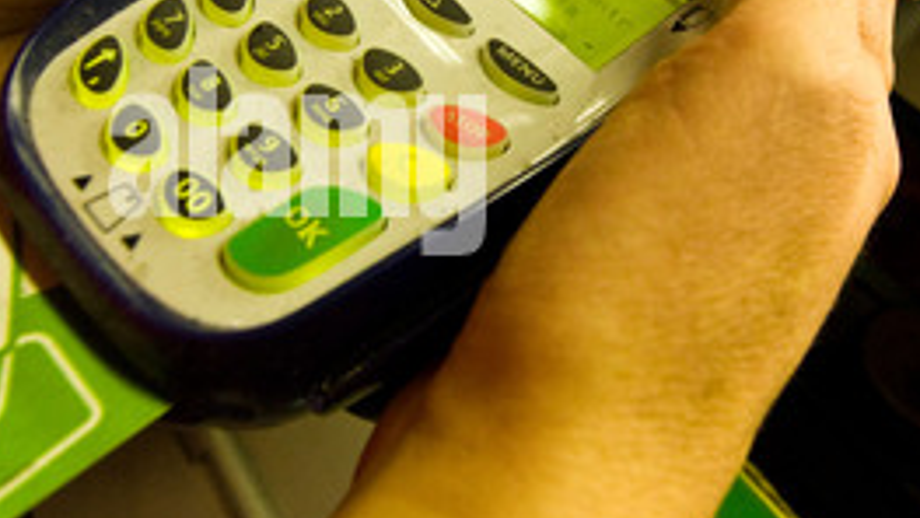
What's the distance from my viewpoint to the green enter button at [302, 239] in m? -> 0.228
From where this photo was taken, how far away is the card payment terminal in m? -> 0.244
How far does pixel [515, 64] lie from the point of view of this shot in m? -> 0.251
Could you check which is nearer to the camera, pixel [834, 432] or pixel [197, 470]? -> pixel [197, 470]
